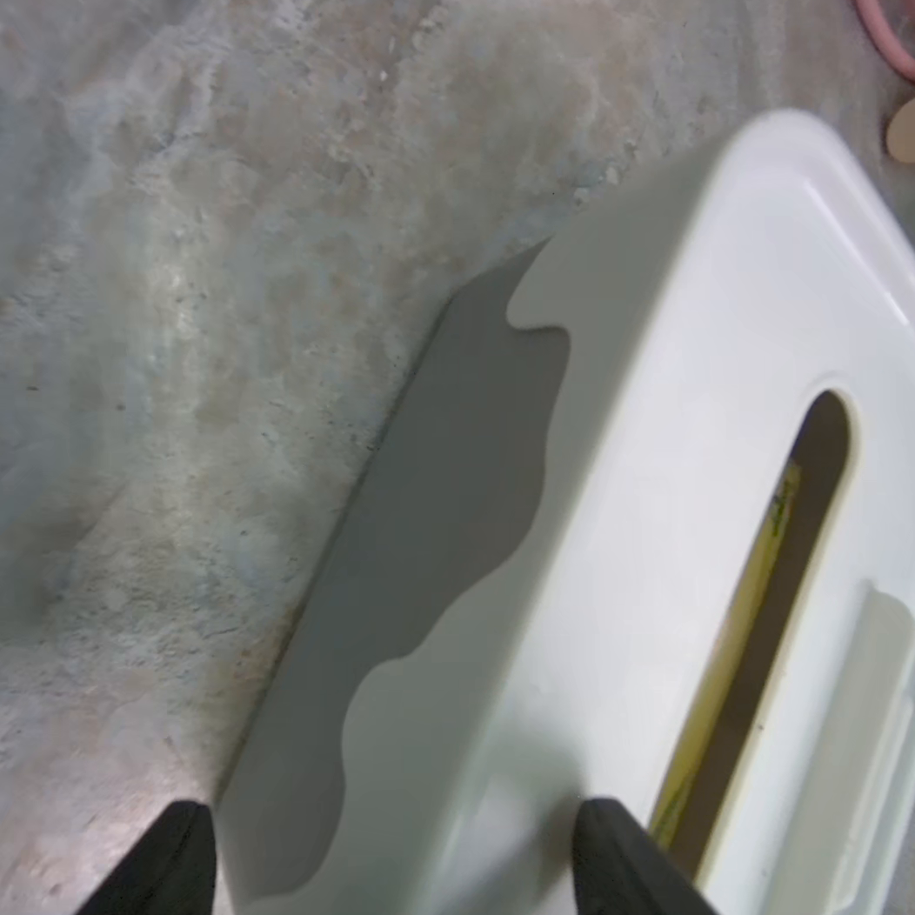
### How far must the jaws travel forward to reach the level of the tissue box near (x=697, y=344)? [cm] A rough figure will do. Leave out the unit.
4

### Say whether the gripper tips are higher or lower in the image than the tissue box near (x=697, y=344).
lower

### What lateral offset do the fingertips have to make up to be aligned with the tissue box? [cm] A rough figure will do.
right by 5

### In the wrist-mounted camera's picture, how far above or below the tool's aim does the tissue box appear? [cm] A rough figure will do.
up by 6

